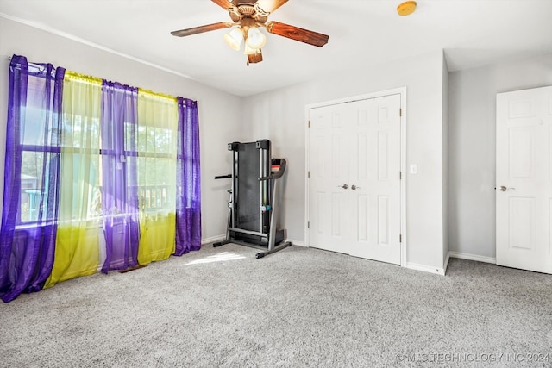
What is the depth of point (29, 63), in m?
2.563
